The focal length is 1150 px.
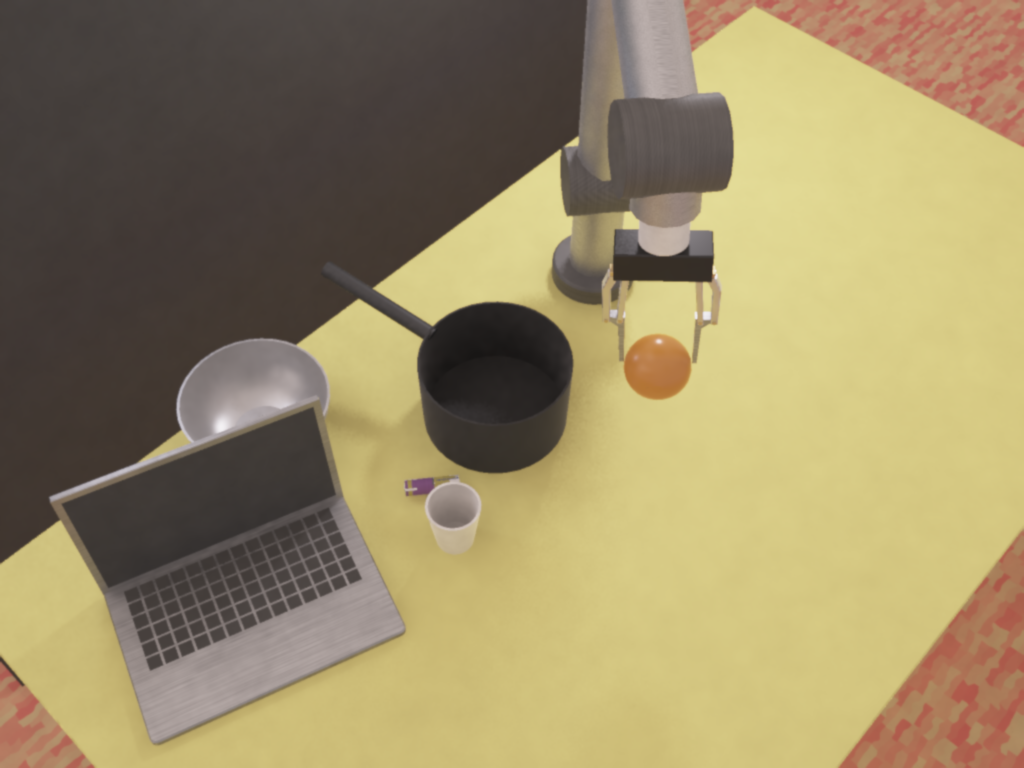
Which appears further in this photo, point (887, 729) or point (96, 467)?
point (887, 729)

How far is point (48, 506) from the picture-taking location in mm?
1892

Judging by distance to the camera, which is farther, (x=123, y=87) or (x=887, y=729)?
(x=887, y=729)

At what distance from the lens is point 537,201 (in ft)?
5.91

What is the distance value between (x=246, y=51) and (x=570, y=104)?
0.91m

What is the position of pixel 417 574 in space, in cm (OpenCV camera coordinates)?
(-11.6, 23.4, 141.9)

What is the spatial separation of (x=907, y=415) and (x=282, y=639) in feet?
2.86

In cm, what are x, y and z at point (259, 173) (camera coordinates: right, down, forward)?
(-39.6, -33.0, 181.3)

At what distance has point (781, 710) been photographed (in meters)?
1.32

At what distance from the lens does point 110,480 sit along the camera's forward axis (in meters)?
1.27

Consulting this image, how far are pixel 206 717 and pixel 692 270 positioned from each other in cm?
73.1

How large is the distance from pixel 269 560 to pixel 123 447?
0.65m

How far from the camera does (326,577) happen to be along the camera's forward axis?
4.602 feet

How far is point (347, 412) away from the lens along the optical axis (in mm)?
1562

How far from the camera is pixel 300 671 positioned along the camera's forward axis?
133.2cm

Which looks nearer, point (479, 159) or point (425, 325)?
point (425, 325)

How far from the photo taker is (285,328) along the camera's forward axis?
6.898ft
